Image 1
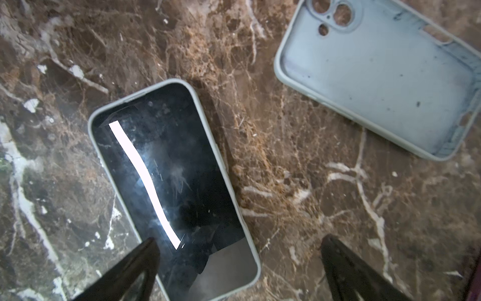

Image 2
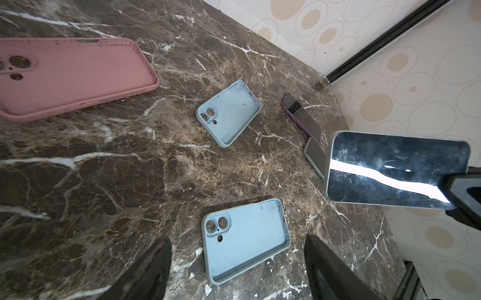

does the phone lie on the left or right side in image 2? right
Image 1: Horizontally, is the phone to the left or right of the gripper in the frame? left
